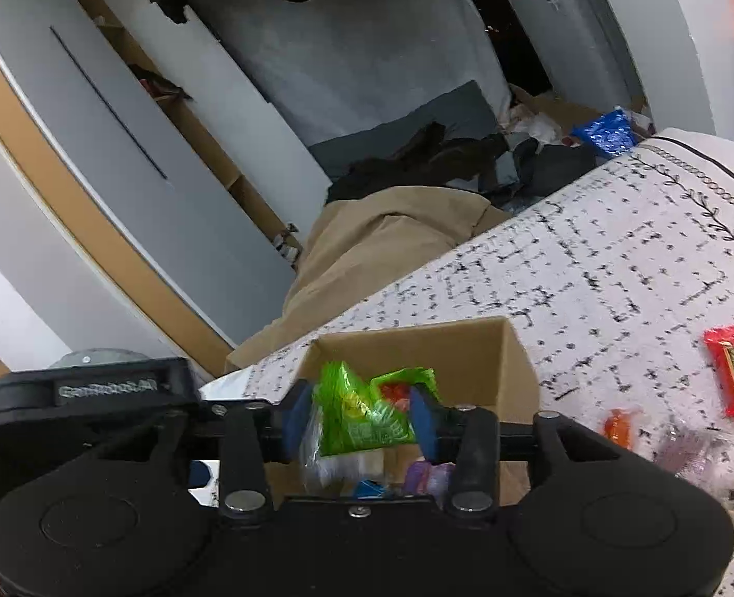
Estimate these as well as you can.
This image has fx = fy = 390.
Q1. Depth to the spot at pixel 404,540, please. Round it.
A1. Approx. 5 centimeters

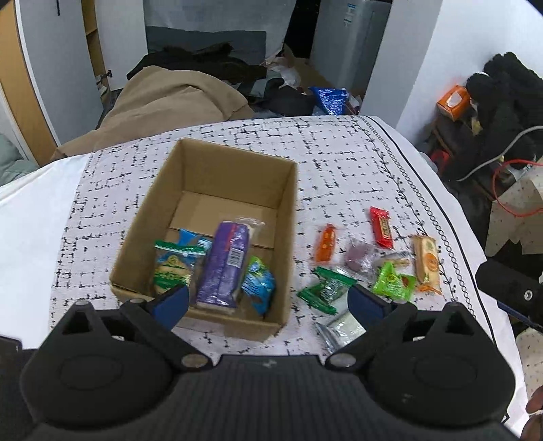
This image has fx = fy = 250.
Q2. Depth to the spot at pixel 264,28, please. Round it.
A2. Approx. 146 centimeters

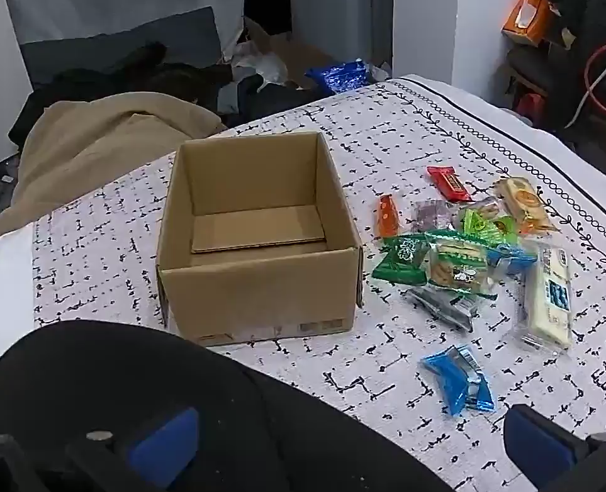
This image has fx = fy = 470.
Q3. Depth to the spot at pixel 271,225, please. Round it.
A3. Approx. 52 centimeters

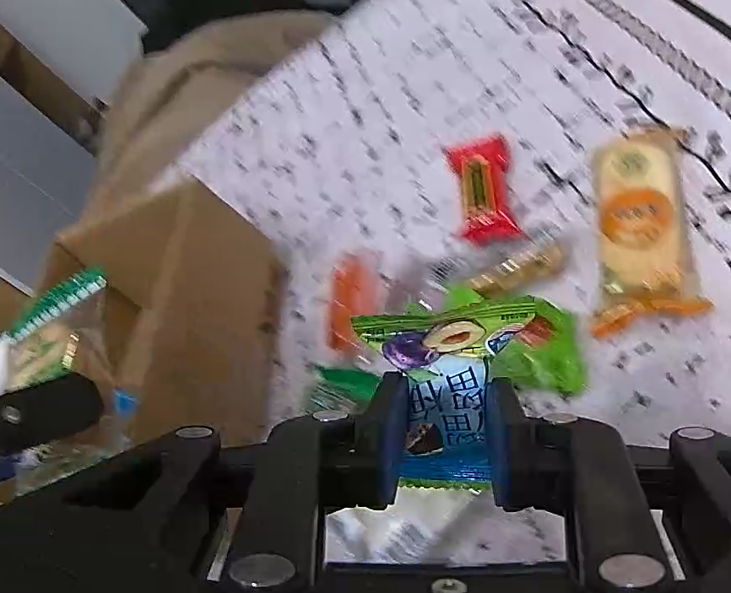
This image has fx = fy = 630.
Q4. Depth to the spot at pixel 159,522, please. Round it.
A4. Approx. 7 centimeters

